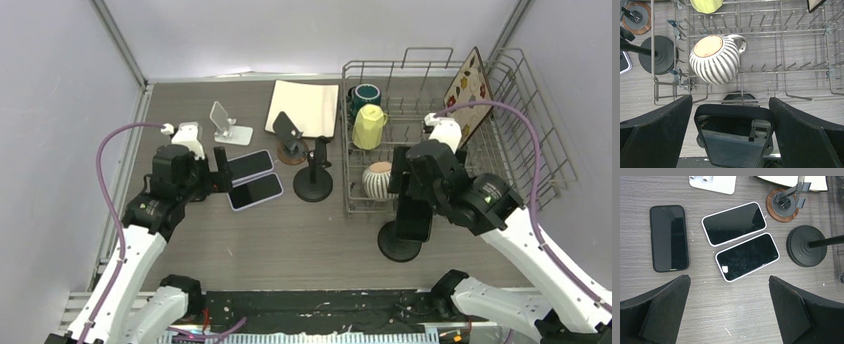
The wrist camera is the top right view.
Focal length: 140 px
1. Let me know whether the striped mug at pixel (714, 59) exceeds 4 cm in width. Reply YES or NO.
YES
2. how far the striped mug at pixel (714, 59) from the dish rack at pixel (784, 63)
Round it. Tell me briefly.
Roughly 22 cm in a straight line.
